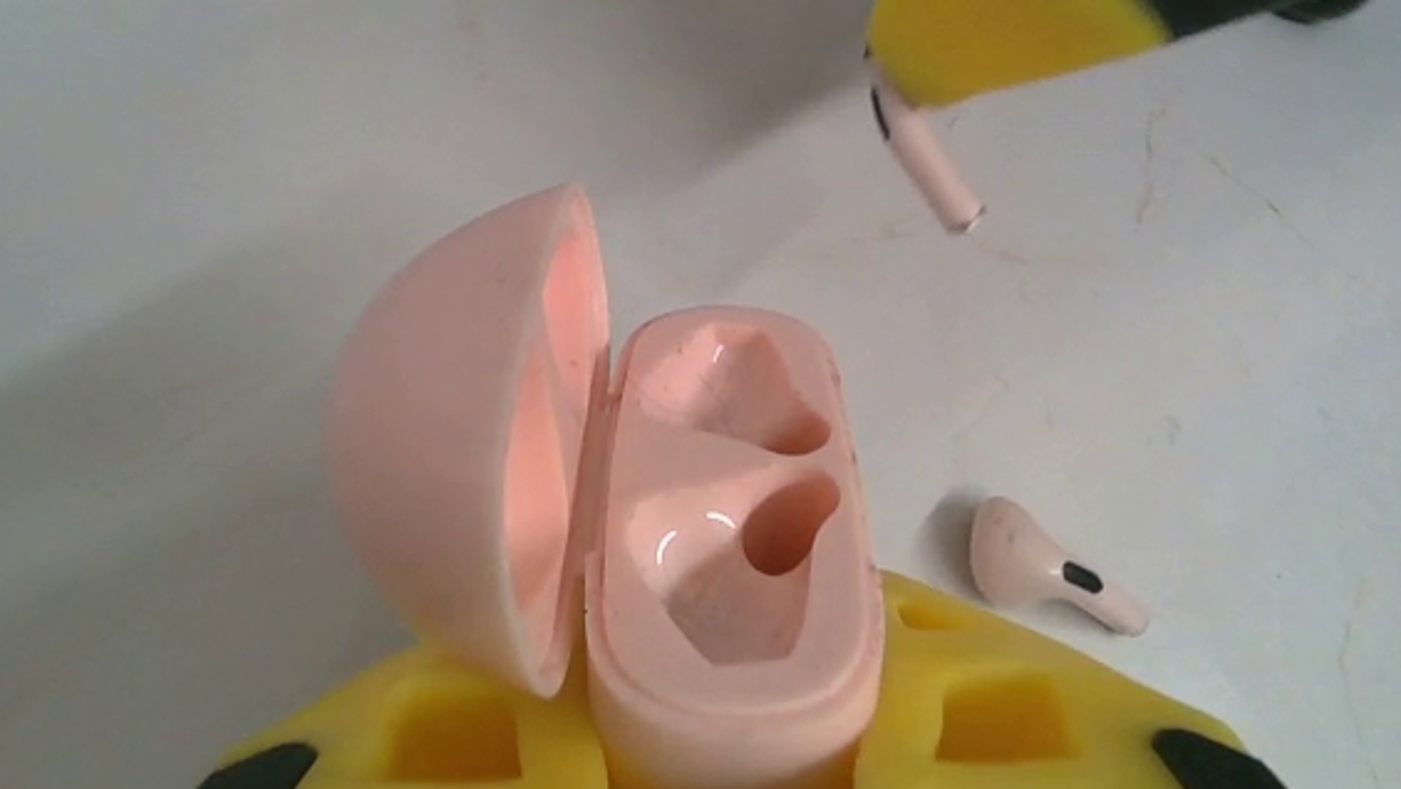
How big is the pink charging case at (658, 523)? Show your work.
True size ≈ 4.5 cm
Endpoints: (399, 273), (865, 723)
Size in pixels = √((865 − 399)² + (723 − 273)²) = 648 px
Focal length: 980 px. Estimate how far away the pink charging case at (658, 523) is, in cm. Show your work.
Depth = focal length × true size / size in pixels = 980 × 4.5 / 648 = 6.8 cm
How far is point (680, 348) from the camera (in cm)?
8.6
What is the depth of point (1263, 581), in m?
0.171
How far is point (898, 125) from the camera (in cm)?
14.3
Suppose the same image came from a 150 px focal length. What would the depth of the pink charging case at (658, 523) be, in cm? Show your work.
Depth = focal length × true size / size in pixels = 150 × 4.5 / 648 = 1.0 cm
